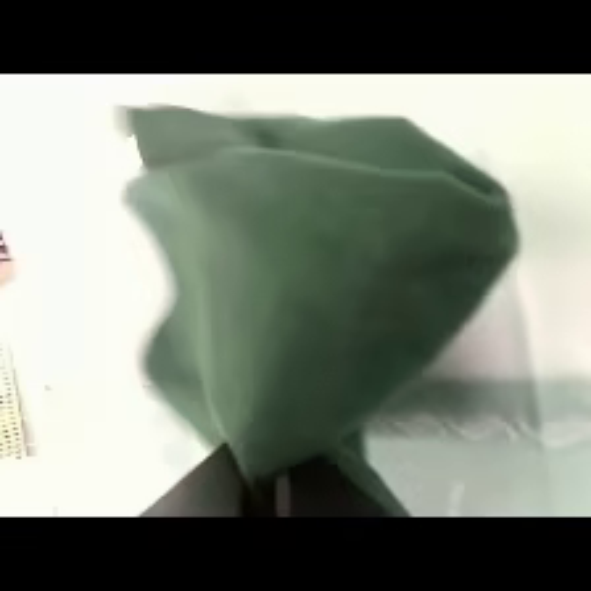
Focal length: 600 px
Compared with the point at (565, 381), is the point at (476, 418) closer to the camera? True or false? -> false
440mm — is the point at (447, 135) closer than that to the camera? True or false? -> true
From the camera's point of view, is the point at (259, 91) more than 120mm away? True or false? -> true
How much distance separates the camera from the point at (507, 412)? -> The depth is 222mm.
